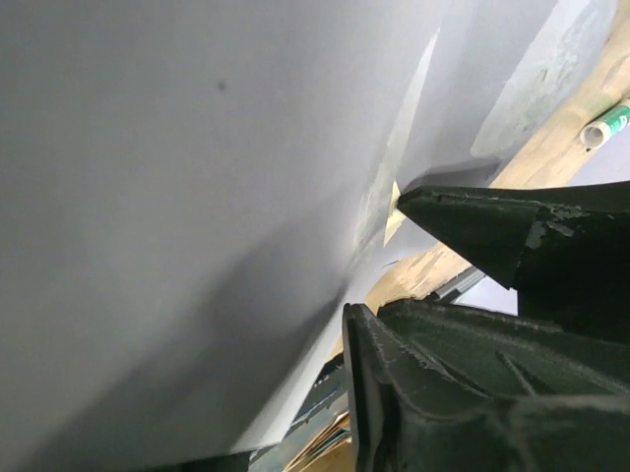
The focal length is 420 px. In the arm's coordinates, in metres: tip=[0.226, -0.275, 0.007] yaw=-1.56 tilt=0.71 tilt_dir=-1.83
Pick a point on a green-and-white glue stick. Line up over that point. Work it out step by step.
Green-and-white glue stick: pixel (624, 112)
Spot straight below the gripper: (305, 304)
Gap right in the picture: about 0.341 m
Gap up in the picture: about -0.104 m, ignoring height (the point only appears above the landing spot because of the viewpoint)
Picture right, in the arm's axes = (cos(yaw), sin(yaw)) = (cos(-1.56), sin(-1.56)) = (0.011, -1.000)
Picture up, in the arm's axes = (-sin(yaw), cos(yaw)) = (1.000, 0.011)
Move = gap right * picture right + gap up * picture up = 0.341 * (0.011, -1.000) + (-0.104) * (1.000, 0.011) = (-0.100, -0.342) m
Target = tip + move = (0.226, -0.275) + (-0.100, -0.342) = (0.126, -0.617) m
Length of the move = sqrt((-0.100)^2 + (-0.342)^2) = 0.356 m
Lined up before moving (within 0.02 m)? 0.356 >= 0.02, so no
